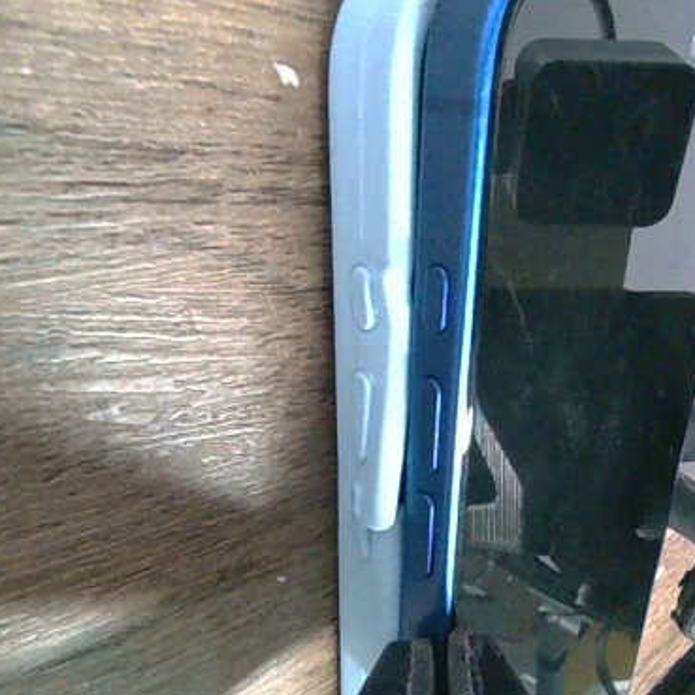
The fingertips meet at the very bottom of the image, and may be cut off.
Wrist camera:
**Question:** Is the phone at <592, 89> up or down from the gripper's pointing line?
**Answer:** Up

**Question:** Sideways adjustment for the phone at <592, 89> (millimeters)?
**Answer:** Right by 16 mm

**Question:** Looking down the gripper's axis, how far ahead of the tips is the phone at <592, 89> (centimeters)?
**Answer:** 1.5 cm

